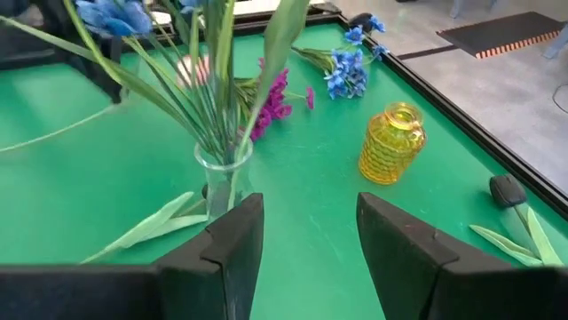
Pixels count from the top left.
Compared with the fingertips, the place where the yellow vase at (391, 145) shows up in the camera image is higher.
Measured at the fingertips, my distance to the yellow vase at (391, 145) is 0.263 m.
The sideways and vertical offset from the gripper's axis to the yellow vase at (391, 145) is 0.119 m to the right and 0.050 m down.
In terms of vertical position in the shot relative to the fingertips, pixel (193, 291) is further down.
